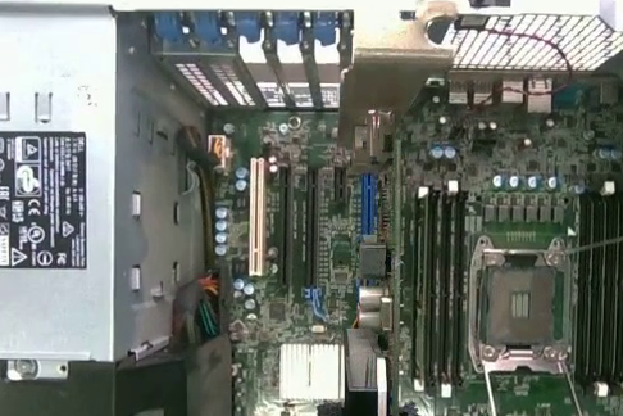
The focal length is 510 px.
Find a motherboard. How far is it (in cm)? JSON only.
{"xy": [321, 247], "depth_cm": 38.1}
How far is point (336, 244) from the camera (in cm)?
38.1
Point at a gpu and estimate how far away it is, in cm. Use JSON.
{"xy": [367, 401], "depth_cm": 12.7}
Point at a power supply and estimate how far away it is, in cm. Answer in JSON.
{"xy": [103, 271], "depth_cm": 23.7}
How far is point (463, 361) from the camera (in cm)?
38.1
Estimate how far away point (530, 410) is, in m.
0.38
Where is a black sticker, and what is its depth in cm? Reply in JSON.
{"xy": [35, 200], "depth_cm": 23.6}
